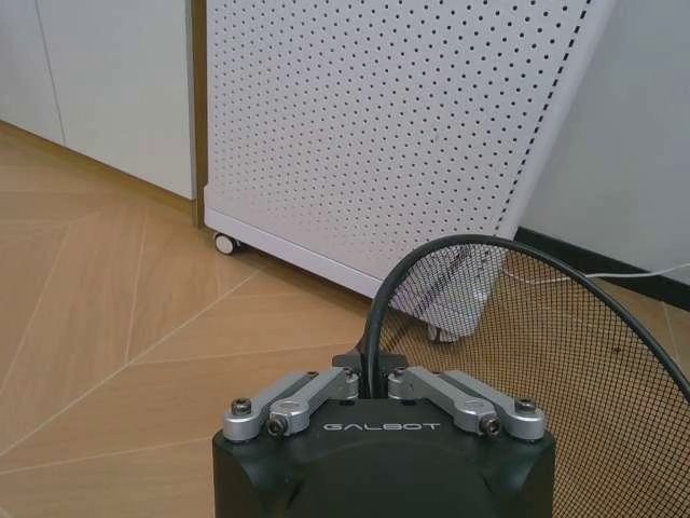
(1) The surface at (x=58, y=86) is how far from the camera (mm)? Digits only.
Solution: 932
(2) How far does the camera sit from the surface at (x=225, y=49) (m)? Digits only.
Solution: 0.665
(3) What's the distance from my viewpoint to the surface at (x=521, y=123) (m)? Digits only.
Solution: 0.524
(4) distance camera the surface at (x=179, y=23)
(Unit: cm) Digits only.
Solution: 71.9
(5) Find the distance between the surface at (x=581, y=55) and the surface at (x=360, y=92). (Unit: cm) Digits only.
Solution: 27.5
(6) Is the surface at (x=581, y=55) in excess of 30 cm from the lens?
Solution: Yes.
